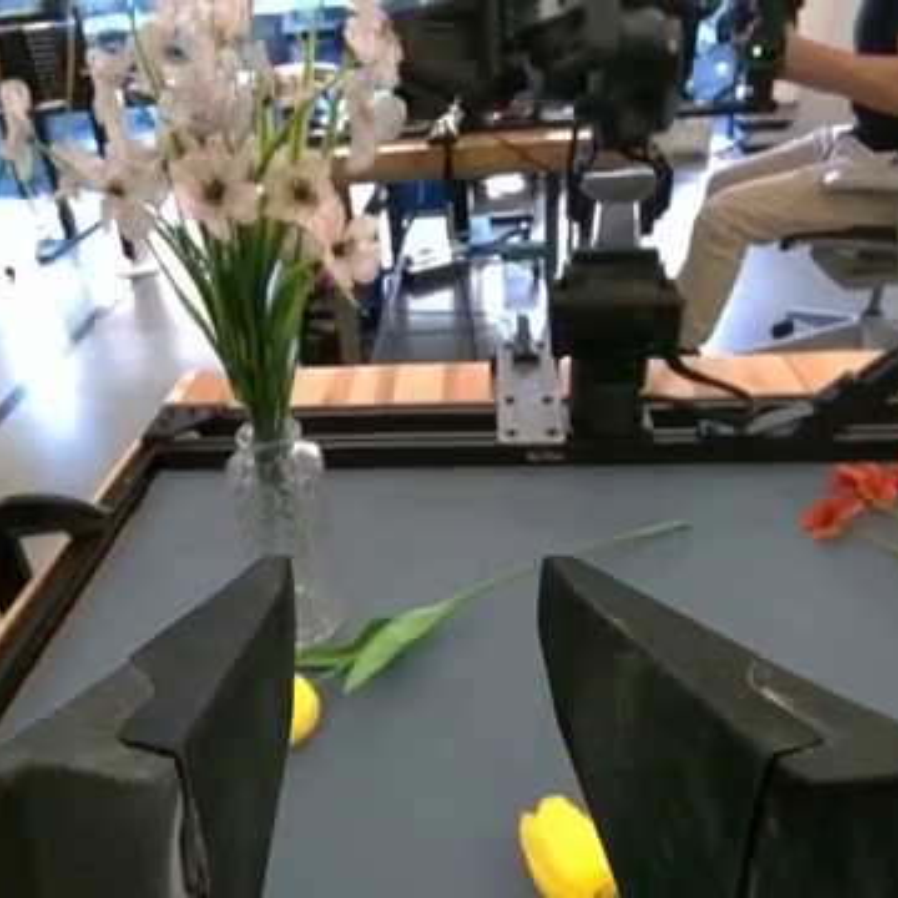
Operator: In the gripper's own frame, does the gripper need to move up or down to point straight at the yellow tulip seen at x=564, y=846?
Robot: Down
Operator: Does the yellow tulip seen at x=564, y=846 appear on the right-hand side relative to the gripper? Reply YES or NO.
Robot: YES
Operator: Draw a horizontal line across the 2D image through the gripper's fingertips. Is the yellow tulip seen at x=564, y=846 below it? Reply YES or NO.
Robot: YES
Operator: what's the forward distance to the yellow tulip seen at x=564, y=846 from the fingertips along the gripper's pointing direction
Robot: Around 15.9 centimeters
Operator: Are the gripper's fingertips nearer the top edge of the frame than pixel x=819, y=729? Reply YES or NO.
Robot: YES
